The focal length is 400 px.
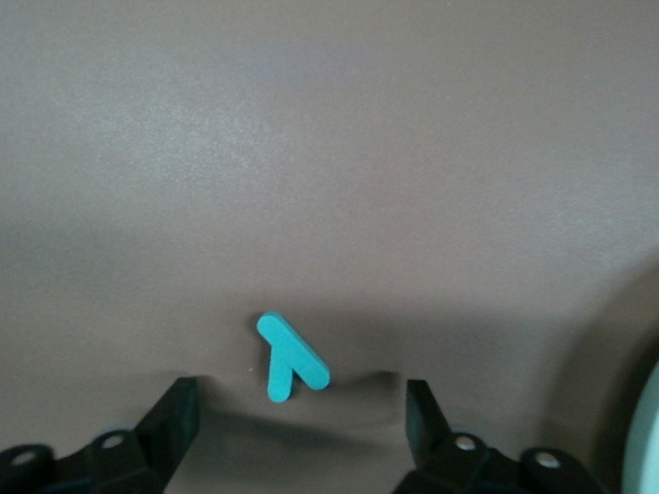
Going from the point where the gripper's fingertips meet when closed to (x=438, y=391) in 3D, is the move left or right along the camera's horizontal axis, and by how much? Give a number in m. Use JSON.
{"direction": "right", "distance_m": 0.053}

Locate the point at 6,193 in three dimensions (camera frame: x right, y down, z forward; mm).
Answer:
(-124, -21, 150)

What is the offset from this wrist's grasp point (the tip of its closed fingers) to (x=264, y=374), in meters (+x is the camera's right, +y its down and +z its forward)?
(-0.016, -0.011, -0.008)

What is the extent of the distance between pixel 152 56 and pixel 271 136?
55 millimetres

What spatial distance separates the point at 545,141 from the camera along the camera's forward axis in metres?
0.157

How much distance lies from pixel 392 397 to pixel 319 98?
0.121 m

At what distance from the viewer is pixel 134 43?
151 millimetres

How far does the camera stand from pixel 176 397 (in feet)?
0.440

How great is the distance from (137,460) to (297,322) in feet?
0.230

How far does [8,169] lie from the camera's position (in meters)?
0.150

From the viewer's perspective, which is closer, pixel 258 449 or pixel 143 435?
pixel 143 435

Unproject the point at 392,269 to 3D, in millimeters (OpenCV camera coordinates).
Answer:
(24, 8, 156)

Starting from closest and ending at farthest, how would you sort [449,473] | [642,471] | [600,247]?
[449,473] → [642,471] → [600,247]

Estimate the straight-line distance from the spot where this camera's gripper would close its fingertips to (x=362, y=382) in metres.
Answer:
0.025

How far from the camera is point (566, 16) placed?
157mm

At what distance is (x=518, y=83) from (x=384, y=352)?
0.119 m

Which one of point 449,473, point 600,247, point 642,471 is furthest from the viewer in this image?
point 600,247

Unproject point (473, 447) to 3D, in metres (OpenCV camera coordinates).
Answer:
(0.037, 0.053, 0.105)

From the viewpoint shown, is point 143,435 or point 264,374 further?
point 264,374

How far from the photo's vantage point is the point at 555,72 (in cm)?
15.7

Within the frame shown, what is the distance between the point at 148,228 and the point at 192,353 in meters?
0.051

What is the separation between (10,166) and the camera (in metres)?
0.150

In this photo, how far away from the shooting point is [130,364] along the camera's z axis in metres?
0.153

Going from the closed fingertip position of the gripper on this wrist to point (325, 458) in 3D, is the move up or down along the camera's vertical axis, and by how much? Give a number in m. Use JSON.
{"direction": "down", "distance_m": 0.024}

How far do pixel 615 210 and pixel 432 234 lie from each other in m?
0.075

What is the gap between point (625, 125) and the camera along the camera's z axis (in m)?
0.158
